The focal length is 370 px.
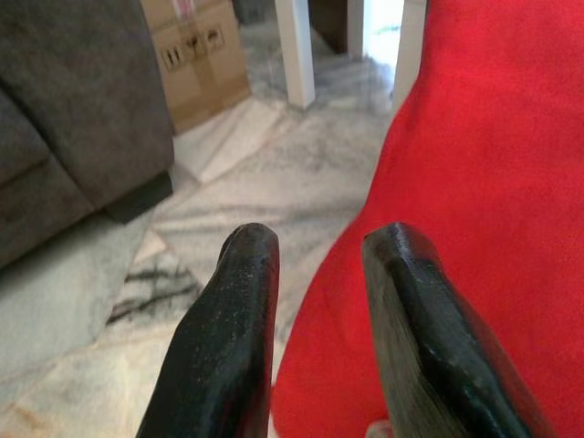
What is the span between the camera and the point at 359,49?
109.5cm

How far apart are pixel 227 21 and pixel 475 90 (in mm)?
797

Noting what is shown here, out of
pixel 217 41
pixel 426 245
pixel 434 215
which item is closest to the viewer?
pixel 426 245

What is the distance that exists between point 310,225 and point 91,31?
0.477 metres

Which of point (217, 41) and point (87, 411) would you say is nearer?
point (87, 411)

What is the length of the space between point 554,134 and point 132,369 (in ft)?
2.051

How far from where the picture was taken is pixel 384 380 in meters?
0.080

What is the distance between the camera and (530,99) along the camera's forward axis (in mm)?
217

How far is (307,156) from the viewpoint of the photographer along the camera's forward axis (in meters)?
0.855

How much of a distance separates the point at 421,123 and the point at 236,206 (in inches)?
22.07

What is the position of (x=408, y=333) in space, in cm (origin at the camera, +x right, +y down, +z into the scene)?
(2.0, 2.0, 6.3)

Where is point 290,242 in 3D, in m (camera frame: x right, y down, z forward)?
(-0.006, 0.047, 0.712)

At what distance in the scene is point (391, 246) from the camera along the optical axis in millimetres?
84

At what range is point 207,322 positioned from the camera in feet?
0.200

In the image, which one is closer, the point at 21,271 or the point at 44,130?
the point at 44,130

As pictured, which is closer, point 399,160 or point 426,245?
point 426,245

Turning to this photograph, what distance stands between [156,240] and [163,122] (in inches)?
9.23

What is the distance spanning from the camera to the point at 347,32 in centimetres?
106.7

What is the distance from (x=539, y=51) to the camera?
0.709ft

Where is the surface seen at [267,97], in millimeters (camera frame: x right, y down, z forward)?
(-73, -337, 1027)

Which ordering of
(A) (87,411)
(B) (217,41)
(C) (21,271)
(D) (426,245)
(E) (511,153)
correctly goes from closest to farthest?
(D) (426,245) → (E) (511,153) → (A) (87,411) → (C) (21,271) → (B) (217,41)

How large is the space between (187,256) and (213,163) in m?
0.257

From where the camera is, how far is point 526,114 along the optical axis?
21.8cm
